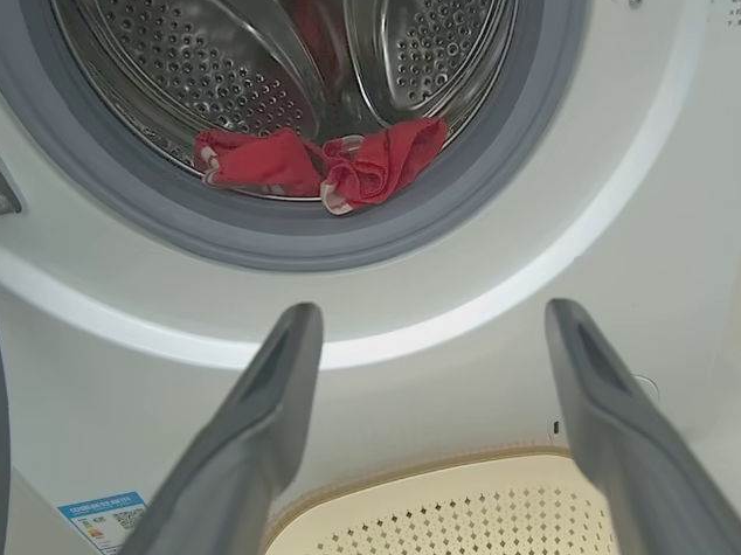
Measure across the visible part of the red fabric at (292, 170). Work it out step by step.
Physical span: about 15.8 cm
Edge pixels: (206, 175), (429, 163)
Apparent span = sqrt((429 - 206)^2 + (175 - 163)^2) = 223 px
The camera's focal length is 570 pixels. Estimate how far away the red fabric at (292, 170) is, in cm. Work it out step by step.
Depth = focal length * physical span / apparent span = 570 * 15.8 / 223 = 40.4 cm
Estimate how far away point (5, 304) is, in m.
0.337
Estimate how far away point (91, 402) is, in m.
0.387
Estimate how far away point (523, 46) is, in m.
0.341
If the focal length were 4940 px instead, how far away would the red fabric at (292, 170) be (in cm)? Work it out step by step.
Depth = focal length * physical span / apparent span = 4940 * 15.8 / 223 = 350.0 cm
